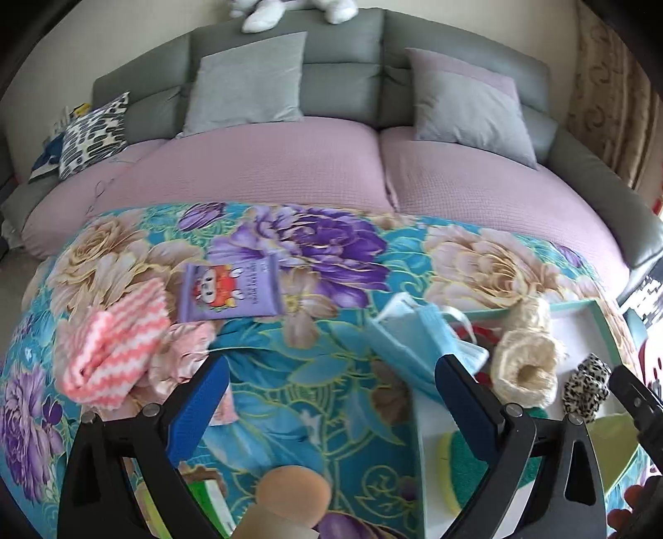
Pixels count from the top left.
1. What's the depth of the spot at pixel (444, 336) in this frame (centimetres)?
14.0 centimetres
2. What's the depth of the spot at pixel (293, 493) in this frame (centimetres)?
12.4 centimetres
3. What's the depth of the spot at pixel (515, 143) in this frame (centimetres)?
50.5 centimetres
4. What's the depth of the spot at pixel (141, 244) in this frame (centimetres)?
28.2 centimetres
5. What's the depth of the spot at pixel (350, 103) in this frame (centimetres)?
68.2 centimetres
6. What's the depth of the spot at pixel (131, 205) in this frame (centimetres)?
37.1 centimetres
